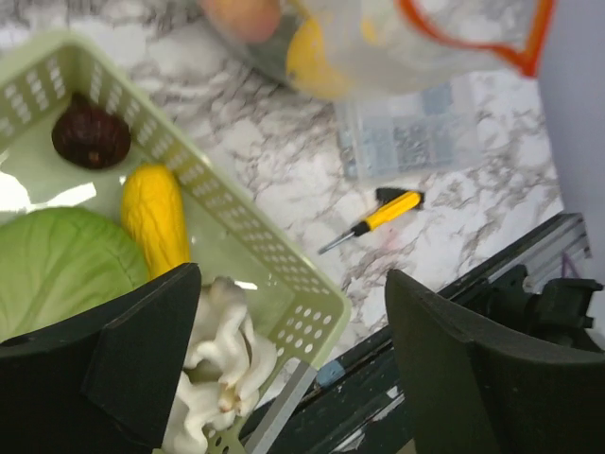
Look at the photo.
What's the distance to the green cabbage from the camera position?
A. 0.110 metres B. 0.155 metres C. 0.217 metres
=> C.
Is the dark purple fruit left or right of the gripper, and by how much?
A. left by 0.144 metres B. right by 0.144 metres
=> A.
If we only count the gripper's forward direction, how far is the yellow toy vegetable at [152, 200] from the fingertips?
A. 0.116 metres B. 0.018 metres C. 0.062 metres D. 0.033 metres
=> A.
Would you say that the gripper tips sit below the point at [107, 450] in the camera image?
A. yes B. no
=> B.
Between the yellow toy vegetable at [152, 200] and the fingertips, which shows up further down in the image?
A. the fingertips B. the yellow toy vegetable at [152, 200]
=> A.
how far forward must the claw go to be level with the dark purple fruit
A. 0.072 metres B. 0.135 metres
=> B.
